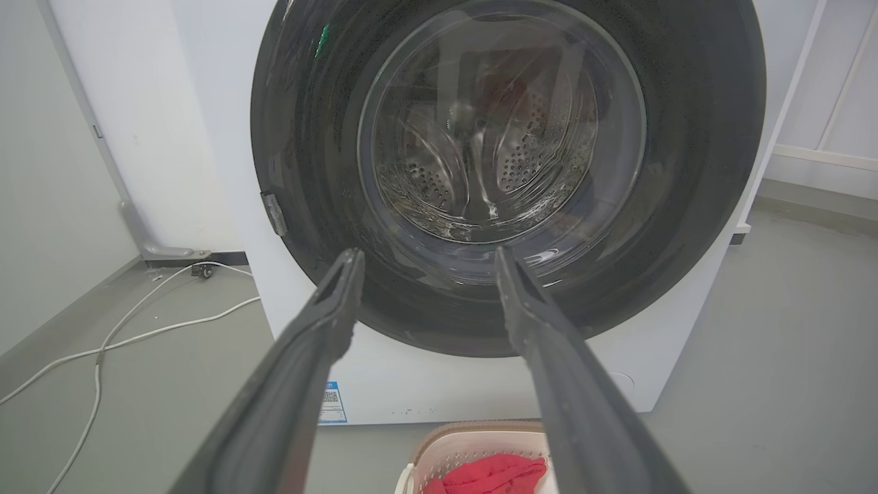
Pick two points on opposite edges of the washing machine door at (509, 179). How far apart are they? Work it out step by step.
True size ≈ 48.9 cm
Edges: (257, 179), (747, 179)
Size in the image = 747 - 257 = 490 px
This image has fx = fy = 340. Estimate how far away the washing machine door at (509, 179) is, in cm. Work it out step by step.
Depth = focal length * true size / size in the image = 340 * 48.9 / 490 = 33.9 cm
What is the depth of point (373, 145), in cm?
36.2
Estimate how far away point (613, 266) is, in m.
0.392
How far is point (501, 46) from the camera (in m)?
0.334
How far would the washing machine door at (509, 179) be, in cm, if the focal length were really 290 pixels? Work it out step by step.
Depth = focal length * true size / size in the image = 290 * 48.9 / 490 = 28.9 cm
